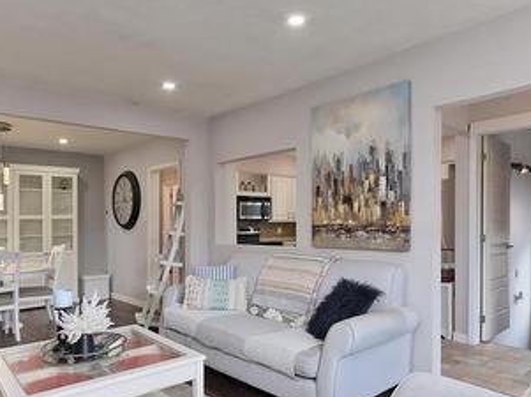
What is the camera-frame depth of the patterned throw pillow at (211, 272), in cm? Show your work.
Edges: (192, 273), (236, 271)
Real size across the view ≈ 38.3 cm
Size in pixels = √((236 - 192)² + (273 - 271)²) = 44 px
Focal length ≈ 410 px
Distance = focal length · real size / size in pixels = 410 · 38.3 / 44 = 356.9 cm
